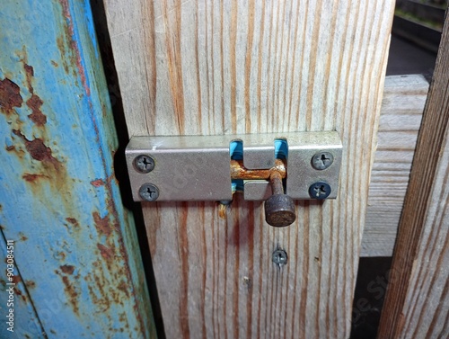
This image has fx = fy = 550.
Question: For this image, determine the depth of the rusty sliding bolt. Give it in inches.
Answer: 10.3 inches

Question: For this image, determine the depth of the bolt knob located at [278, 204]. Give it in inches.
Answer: 9.7 inches

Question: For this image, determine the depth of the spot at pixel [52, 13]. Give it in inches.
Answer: 9.3 inches

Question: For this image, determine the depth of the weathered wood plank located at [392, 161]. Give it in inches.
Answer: 11.4 inches

